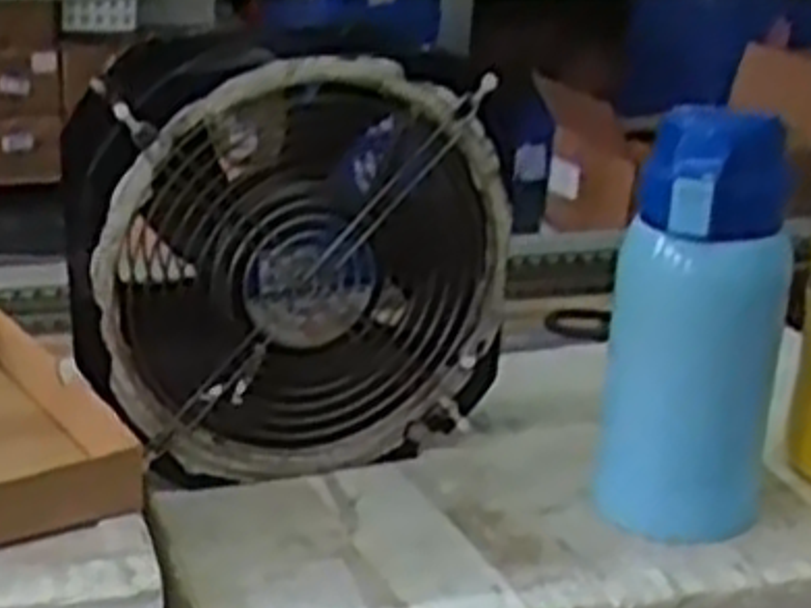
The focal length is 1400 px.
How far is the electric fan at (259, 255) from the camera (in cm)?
77.2
